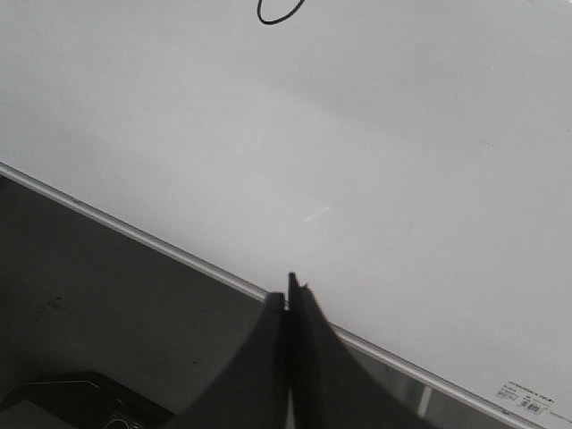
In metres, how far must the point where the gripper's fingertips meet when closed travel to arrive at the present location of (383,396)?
0.049

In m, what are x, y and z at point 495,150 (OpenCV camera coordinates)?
(0.163, -0.041, 0.340)

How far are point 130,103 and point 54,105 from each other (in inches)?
3.87

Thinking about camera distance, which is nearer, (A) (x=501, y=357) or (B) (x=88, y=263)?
(A) (x=501, y=357)

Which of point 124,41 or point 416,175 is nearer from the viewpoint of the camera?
point 416,175

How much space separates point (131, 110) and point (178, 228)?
0.134 metres

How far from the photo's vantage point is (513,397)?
44.2 cm

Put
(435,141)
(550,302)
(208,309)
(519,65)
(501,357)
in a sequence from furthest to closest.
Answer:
(208,309) → (501,357) → (550,302) → (435,141) → (519,65)

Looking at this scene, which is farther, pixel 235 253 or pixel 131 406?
pixel 131 406

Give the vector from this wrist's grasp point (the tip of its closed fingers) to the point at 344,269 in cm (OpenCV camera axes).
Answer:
(5.8, 3.3, 32.2)

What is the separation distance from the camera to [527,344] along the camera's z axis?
40.7 centimetres

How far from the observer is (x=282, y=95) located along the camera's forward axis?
37.7 centimetres

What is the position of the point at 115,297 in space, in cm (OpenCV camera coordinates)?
(-44.3, 24.6, 117.2)

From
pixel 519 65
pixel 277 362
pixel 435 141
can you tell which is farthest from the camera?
pixel 435 141

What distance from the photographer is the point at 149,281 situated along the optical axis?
1192 mm

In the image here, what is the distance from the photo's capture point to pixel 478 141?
1.120 ft

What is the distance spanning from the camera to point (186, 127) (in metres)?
0.424

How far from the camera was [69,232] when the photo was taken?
3.991 feet

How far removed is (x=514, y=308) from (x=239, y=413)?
39.8 cm

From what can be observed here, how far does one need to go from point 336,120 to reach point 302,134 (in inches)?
1.33

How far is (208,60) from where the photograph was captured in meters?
0.385

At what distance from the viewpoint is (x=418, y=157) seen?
0.362 metres

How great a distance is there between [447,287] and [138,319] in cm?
94.2

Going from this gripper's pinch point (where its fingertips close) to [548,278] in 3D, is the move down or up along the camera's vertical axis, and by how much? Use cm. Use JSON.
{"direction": "down", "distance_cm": 3.0}

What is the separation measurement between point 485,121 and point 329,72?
12.5 cm

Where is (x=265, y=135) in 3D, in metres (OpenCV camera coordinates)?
(-0.016, -0.063, 0.400)

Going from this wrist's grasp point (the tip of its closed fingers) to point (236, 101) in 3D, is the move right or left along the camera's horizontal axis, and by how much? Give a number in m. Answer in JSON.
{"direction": "left", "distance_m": 0.045}
